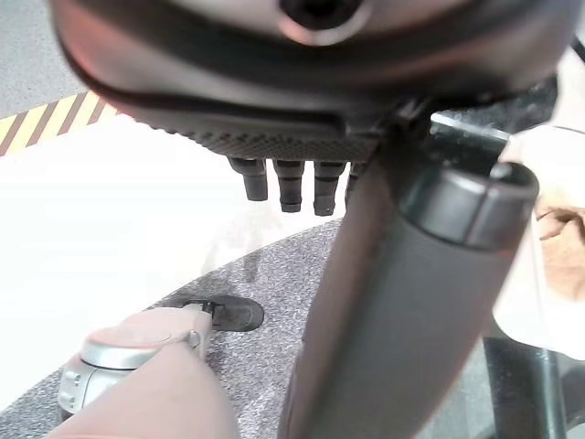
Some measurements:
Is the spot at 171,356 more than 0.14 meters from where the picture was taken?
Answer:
Yes
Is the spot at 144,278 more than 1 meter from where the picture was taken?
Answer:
No
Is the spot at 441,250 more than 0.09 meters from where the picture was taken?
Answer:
No
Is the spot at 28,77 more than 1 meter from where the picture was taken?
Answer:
No
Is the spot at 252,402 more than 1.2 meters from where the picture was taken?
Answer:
No
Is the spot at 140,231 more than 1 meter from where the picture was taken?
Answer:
No
